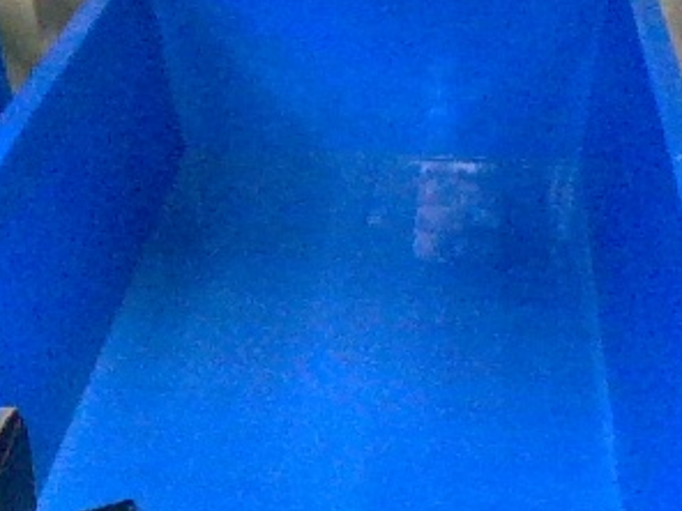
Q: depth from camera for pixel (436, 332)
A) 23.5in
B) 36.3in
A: A)
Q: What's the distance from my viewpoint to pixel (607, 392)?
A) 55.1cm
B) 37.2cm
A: A)
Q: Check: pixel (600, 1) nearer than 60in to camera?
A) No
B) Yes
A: B)
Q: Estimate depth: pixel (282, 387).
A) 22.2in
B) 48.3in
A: A)
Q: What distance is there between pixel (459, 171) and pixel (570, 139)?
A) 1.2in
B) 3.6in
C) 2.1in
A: B)
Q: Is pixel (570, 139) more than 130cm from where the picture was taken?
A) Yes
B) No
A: B)
